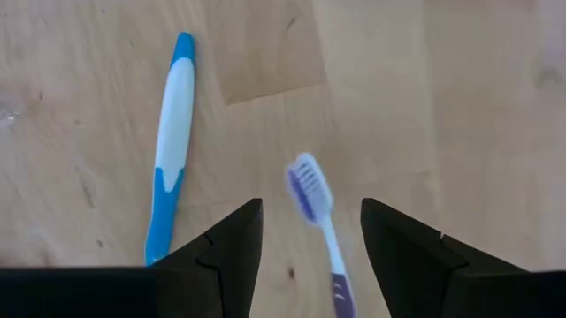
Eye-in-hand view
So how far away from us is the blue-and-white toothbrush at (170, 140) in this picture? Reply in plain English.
I'd say 5.1 inches.
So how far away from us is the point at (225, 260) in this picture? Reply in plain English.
I'd say 2.4 inches.
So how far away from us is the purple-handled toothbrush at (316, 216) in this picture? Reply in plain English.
I'd say 5.7 inches.
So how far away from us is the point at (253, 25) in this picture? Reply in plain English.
I'd say 5.0 inches.
